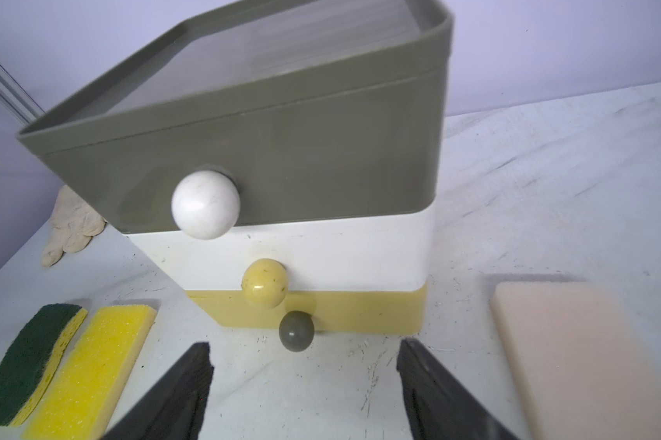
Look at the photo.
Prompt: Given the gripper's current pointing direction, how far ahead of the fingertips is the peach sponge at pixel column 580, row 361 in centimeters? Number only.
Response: 5.3

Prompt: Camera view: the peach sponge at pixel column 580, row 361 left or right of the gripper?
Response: right

